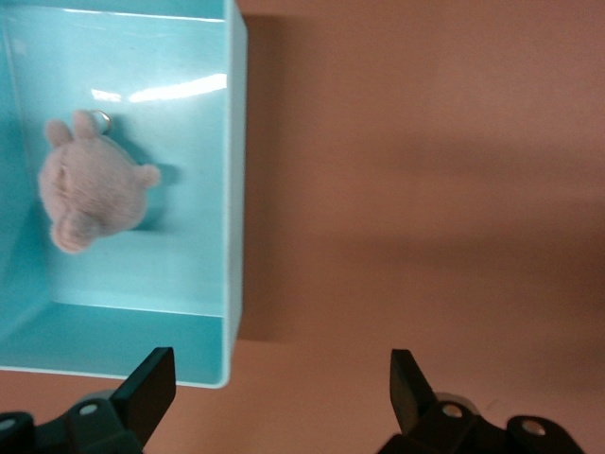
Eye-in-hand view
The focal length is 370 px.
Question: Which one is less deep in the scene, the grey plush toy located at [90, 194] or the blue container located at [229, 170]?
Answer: the blue container

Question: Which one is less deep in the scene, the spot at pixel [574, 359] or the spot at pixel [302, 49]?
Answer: the spot at pixel [302, 49]

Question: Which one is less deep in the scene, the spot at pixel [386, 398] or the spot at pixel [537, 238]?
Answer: the spot at pixel [537, 238]

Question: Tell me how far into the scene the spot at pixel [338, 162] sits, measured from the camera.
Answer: around 0.356 m

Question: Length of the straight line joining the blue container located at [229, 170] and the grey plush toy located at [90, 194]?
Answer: around 0.143 m

